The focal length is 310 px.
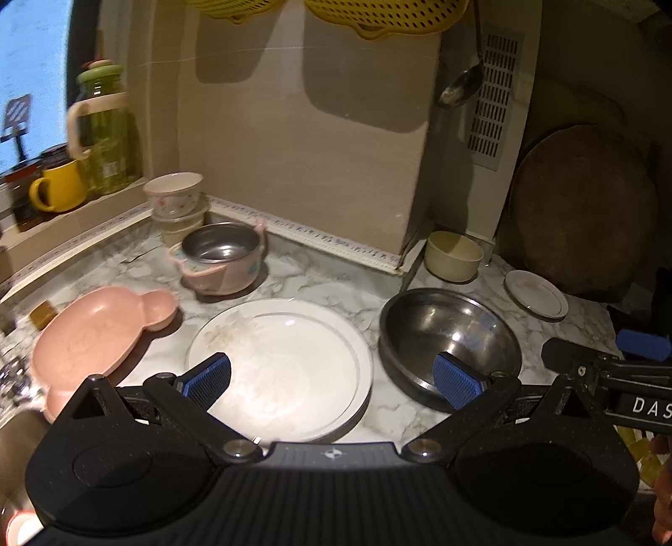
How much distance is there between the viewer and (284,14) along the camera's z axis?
1.127 feet

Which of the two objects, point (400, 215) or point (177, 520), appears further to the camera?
point (400, 215)

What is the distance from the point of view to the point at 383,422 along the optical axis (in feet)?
1.01

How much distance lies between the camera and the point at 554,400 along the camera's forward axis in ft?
0.23

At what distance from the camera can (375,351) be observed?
400 mm

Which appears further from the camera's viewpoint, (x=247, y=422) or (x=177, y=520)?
(x=247, y=422)

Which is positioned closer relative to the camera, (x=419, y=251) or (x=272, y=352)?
(x=272, y=352)

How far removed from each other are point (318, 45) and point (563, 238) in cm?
58.4

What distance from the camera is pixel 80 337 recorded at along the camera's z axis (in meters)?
0.34

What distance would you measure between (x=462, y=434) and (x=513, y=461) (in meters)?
0.02

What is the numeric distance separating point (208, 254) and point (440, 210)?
46.8 cm

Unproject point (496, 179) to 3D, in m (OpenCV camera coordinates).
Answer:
(0.328, -0.201, 0.550)

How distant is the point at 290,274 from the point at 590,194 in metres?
0.61

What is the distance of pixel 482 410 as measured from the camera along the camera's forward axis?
73 mm

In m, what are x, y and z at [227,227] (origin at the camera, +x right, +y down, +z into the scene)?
(-0.173, -0.087, 0.500)

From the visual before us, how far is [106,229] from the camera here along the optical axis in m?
0.47

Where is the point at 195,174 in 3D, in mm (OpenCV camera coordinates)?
(-260, -202, 540)

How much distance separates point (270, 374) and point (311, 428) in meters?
0.09

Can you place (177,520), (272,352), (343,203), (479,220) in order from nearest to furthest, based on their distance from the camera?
(177,520)
(272,352)
(343,203)
(479,220)

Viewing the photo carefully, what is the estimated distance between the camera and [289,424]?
287mm

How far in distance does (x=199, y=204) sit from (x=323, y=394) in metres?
0.42

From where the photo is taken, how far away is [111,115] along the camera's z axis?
0.40m

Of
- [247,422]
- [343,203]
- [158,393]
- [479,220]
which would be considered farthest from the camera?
[479,220]
